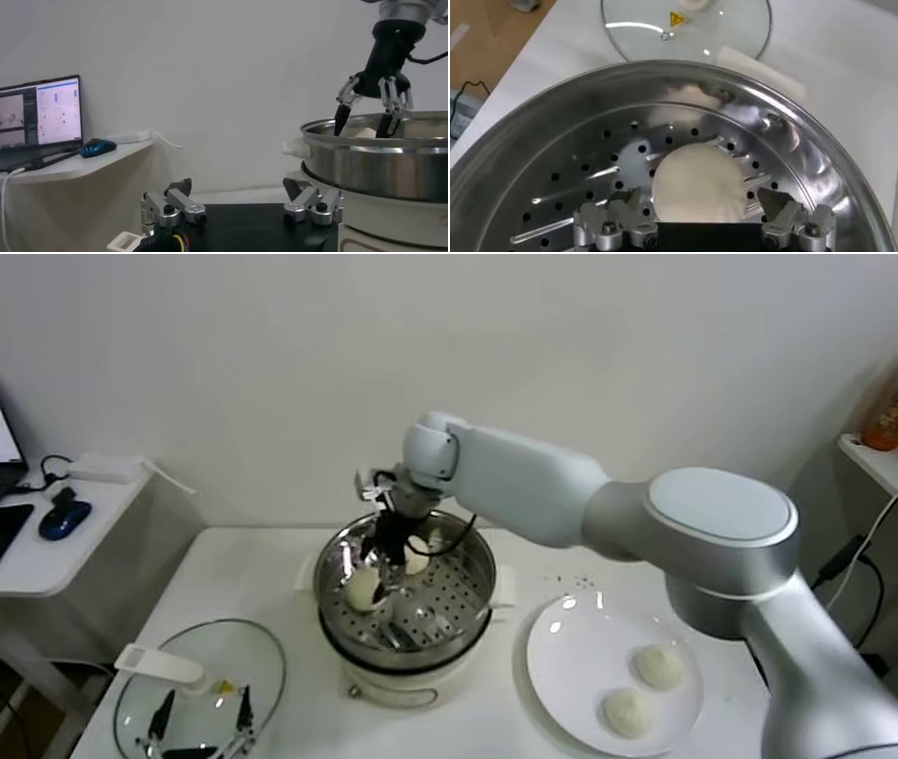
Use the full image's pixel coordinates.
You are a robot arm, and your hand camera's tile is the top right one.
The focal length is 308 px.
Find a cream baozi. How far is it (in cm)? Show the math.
Location: (699, 182)
Edges: (652, 183), (745, 183)
Apparent size = 745 - 652 = 93 px
Real size ≈ 7.1 cm
Distance = focal length · real size / apparent size = 308 · 7.1 / 93 = 23.5 cm
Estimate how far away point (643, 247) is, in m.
0.14
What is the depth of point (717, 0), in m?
0.52
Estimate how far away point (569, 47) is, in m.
0.47
